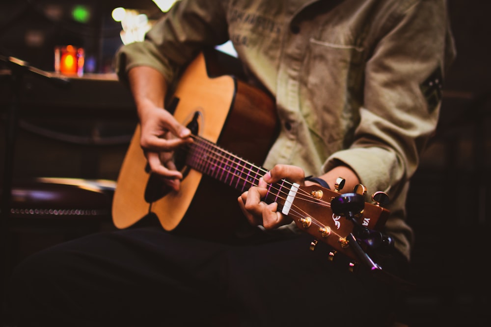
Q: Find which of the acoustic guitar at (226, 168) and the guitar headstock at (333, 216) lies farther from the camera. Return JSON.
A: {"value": "acoustic guitar"}
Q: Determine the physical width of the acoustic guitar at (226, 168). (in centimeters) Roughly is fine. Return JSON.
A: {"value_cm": 38}
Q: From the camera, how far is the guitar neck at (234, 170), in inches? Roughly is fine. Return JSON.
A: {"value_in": 50}
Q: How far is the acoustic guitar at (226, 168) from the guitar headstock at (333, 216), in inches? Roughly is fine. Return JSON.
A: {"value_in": 13}
